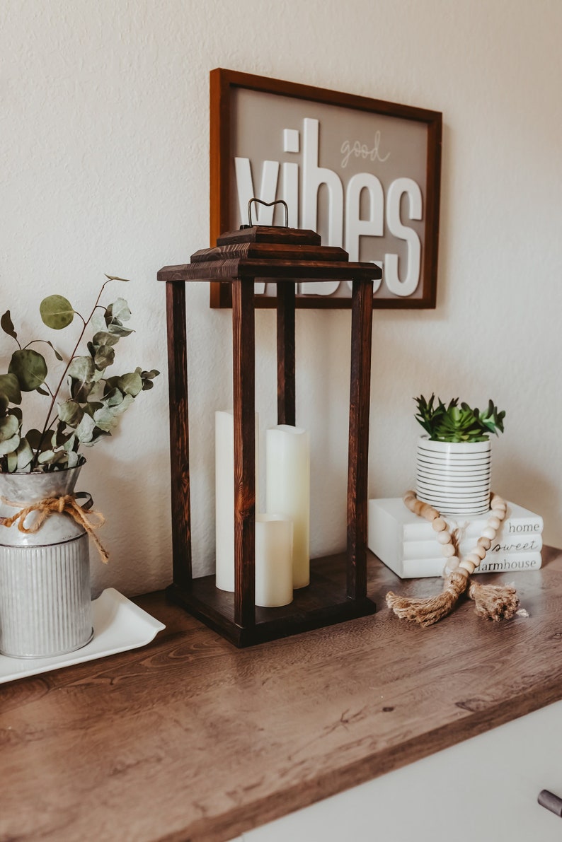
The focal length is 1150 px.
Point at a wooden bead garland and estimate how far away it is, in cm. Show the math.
Pixel: (459, 572)
Opposite edges: (450, 612), (492, 494)
Size in pixels = √((492 - 450)² + (612 - 494)²) = 125 px
True size ≈ 16.7 cm
Distance from the camera = focal length × true size / size in pixels = 1150 × 16.7 / 125 = 153.6 cm
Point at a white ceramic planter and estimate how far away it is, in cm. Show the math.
Pixel: (454, 476)
Opposite edges: (417, 445), (489, 503)
Size in pixels = √((489 - 417)² + (503 - 445)²) = 92 px
True size ≈ 13.4 cm
Distance from the camera = focal length × true size / size in pixels = 1150 × 13.4 / 92 = 167.5 cm
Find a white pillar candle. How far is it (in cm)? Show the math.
Pixel: (226, 495)
Opposite edges: (224, 589), (230, 411)
Size in pixels = √((230 - 224)² + (589 - 411)²) = 178 px
True size ≈ 23.7 cm
Distance from the camera = focal length × true size / size in pixels = 1150 × 23.7 / 178 = 153.1 cm
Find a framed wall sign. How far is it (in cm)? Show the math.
Pixel: (328, 181)
Opposite edges: (211, 102), (437, 254)
Size in pixels = √((437 - 211)² + (254 - 102)²) = 272 px
True size ≈ 39.9 cm
Distance from the camera = focal length × true size / size in pixels = 1150 × 39.9 / 272 = 168.7 cm
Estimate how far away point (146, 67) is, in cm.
150.6
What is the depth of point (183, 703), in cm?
128.9
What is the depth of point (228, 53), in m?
1.574
